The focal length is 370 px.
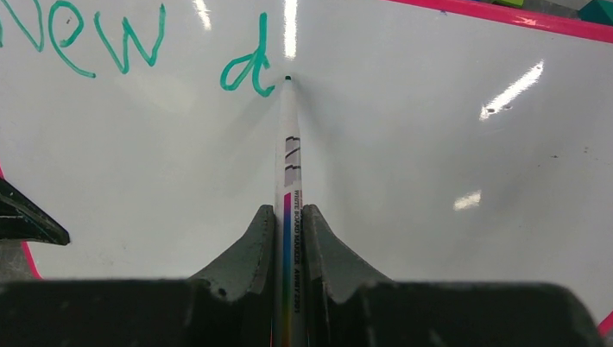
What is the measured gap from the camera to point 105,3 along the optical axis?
18.5 cm

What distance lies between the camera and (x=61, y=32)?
19.8cm

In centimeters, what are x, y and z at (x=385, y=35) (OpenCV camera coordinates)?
(3.5, -6.1, 16.6)

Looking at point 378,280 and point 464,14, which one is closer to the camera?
point 378,280

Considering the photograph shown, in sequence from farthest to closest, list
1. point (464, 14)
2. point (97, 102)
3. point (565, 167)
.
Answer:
point (97, 102), point (565, 167), point (464, 14)

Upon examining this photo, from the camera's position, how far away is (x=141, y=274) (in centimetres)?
29.4

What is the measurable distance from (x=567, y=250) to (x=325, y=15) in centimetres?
17.5

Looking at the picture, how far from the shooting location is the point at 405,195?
0.20 meters

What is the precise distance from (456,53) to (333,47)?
0.05 meters

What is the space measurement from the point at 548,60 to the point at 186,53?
168 mm

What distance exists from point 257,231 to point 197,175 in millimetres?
129

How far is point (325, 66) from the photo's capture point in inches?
7.02

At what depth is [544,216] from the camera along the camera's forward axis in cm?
19.5

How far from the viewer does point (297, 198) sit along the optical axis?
0.13 metres

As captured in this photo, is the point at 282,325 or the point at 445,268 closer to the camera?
the point at 282,325

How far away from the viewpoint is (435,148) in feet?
0.62

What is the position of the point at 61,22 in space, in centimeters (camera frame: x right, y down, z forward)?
(-13.3, -8.2, 19.5)

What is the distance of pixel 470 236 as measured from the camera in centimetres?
20.9

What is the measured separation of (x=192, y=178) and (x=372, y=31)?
13.7 cm

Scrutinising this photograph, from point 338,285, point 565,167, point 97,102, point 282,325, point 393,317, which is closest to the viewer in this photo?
point 393,317

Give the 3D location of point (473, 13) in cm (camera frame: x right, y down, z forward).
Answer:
(6.9, -6.6, 15.4)

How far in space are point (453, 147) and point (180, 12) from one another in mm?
149

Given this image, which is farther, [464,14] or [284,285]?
[464,14]
